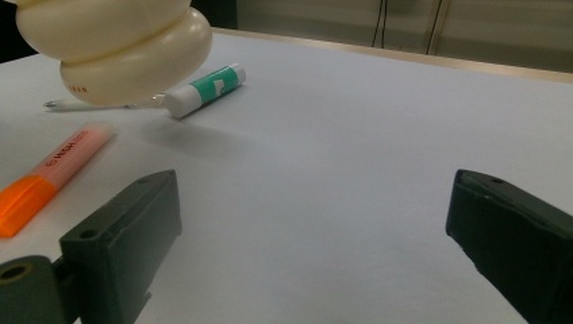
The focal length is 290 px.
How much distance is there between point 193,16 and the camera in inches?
7.47

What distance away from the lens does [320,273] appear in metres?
0.151

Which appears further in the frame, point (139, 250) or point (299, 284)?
point (299, 284)

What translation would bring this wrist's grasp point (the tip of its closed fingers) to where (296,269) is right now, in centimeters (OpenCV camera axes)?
(-0.3, 5.0, 4.1)

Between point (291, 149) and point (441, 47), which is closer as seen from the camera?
point (291, 149)

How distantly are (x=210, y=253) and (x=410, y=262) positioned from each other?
0.108 meters

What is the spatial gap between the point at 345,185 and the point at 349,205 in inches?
0.75

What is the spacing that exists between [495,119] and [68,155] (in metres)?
0.358

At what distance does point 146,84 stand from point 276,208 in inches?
4.33

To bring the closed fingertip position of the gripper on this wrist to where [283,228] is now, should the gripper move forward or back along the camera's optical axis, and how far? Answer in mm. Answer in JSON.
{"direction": "forward", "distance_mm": 64}

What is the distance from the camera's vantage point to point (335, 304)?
0.453 ft

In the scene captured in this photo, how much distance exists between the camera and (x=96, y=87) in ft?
0.554

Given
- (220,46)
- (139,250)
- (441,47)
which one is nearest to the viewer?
(139,250)

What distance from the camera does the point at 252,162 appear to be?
0.744ft

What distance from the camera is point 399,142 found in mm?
241

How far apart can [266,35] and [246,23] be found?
46.56 inches

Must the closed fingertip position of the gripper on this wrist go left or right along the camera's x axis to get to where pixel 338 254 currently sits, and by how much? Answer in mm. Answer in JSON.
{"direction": "right", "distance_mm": 20}

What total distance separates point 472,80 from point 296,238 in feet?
0.962

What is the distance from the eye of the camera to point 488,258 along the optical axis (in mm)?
79

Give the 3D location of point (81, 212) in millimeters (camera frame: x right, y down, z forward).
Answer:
(-133, 33, 190)

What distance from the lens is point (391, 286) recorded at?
145 millimetres

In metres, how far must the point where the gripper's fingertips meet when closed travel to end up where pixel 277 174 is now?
0.104

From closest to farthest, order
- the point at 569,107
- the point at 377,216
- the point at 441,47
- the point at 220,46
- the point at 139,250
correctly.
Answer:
the point at 139,250 < the point at 377,216 < the point at 569,107 < the point at 220,46 < the point at 441,47

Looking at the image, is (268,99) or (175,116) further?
(268,99)

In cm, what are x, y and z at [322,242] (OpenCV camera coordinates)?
(2.1, 4.6, 16.8)

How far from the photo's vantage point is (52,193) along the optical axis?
20.1cm

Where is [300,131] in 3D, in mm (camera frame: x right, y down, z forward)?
(13, -26, 260)
